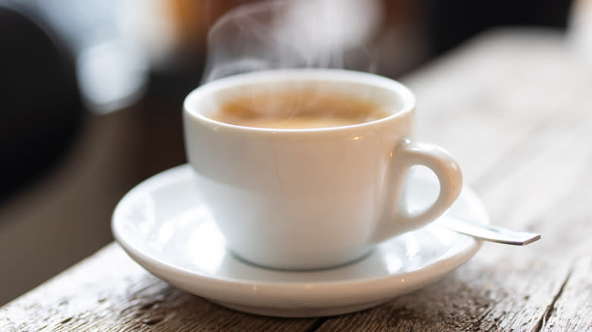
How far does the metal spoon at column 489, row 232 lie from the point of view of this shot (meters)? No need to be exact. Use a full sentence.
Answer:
The metal spoon at column 489, row 232 is at a depth of 0.35 meters.
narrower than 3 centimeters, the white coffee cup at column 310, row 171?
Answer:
No
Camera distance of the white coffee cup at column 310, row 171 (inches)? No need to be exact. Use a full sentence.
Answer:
In camera coordinates, the white coffee cup at column 310, row 171 has a depth of 13 inches.
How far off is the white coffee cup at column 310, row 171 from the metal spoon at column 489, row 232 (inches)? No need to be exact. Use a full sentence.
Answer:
The segment joining the metal spoon at column 489, row 232 and the white coffee cup at column 310, row 171 has a length of 3 inches.
